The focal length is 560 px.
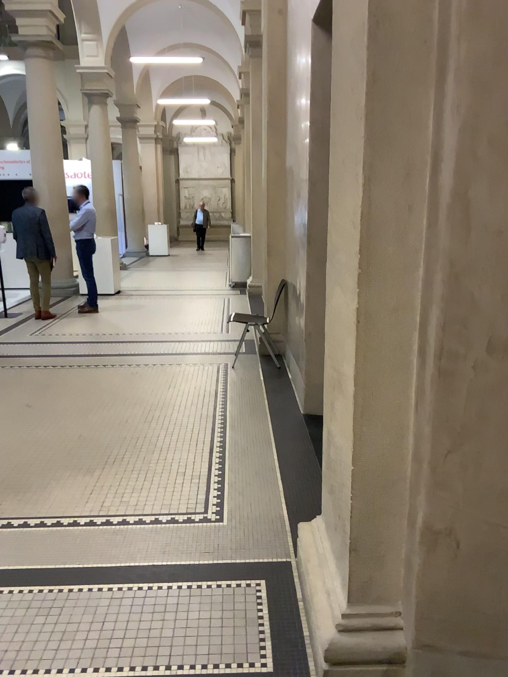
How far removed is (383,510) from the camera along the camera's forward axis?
5.71ft

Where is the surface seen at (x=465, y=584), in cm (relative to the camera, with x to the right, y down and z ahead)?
(61, 72, 163)

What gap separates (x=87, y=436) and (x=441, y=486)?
9.19 ft

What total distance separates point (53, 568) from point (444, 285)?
2.01m

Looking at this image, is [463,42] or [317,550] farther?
[317,550]

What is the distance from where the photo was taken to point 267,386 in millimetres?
4750

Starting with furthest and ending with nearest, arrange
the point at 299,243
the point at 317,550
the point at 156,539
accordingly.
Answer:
the point at 299,243
the point at 156,539
the point at 317,550

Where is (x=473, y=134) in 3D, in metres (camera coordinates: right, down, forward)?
(0.53, -0.49, 1.37)

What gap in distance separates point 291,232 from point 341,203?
2.76 meters

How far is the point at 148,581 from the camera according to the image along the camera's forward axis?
2.34 metres

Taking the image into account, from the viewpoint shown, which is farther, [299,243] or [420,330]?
[299,243]

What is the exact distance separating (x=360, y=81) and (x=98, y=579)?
211 centimetres

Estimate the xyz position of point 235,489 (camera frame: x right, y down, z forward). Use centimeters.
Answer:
(-11, 84, 309)

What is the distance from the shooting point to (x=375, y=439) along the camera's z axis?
1684mm

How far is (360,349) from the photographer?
160 centimetres

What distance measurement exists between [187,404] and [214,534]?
5.86ft

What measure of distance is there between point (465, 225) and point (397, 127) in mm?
320

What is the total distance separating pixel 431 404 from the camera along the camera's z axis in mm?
1538

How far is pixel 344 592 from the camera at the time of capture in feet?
5.88

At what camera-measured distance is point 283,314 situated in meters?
4.82

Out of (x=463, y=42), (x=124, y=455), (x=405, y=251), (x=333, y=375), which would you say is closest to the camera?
(x=463, y=42)

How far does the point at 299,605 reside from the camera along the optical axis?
7.06 feet
